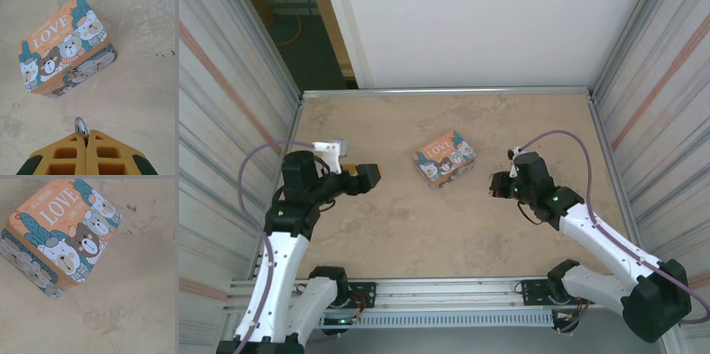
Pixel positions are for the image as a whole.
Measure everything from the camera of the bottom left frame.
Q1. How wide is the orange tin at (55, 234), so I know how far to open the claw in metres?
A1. ~0.129m.

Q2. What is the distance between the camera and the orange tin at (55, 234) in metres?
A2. ~0.354m.

